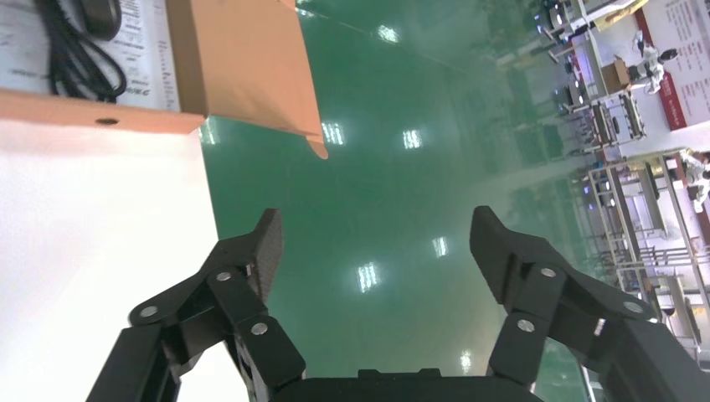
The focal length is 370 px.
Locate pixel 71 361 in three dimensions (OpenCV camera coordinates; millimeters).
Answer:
(-238, 130, 302)

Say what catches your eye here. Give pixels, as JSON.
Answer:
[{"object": "cable", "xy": [79, 63]}]

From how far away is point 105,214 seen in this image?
34.0 centimetres

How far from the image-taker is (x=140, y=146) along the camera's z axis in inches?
14.67

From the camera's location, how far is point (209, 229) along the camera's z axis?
41.0 cm

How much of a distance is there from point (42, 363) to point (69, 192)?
0.466ft

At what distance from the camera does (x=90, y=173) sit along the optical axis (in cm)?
33.7

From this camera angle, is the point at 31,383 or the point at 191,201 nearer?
the point at 31,383

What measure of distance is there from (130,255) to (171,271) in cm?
4.1

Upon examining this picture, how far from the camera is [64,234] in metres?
0.32

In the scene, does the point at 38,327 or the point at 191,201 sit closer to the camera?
the point at 38,327

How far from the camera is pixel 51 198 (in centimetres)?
31.3

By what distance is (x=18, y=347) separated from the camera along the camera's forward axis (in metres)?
0.28

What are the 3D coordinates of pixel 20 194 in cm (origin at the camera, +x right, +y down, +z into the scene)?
(-27.8, -0.9, 29.9)

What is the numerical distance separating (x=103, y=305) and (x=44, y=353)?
0.05 metres

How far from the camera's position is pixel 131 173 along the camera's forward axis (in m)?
0.36
